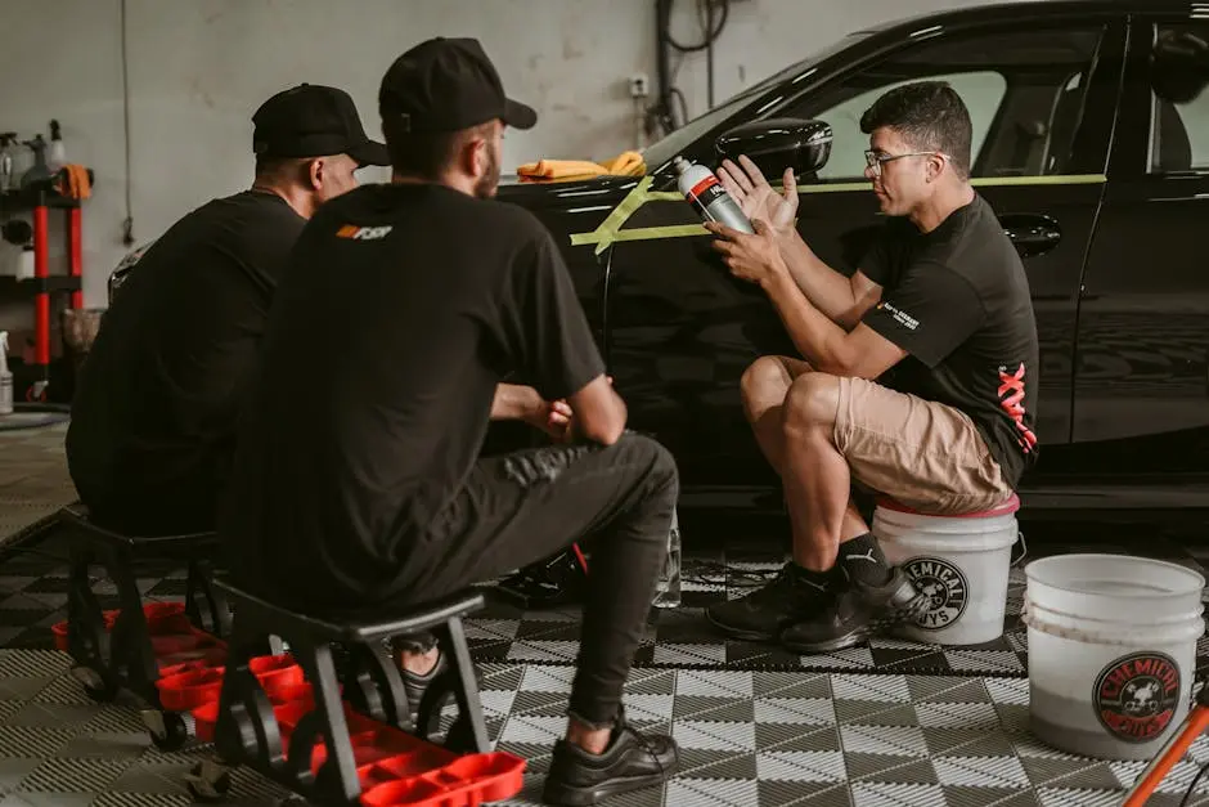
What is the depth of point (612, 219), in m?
3.348
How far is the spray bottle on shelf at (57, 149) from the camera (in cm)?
669.9
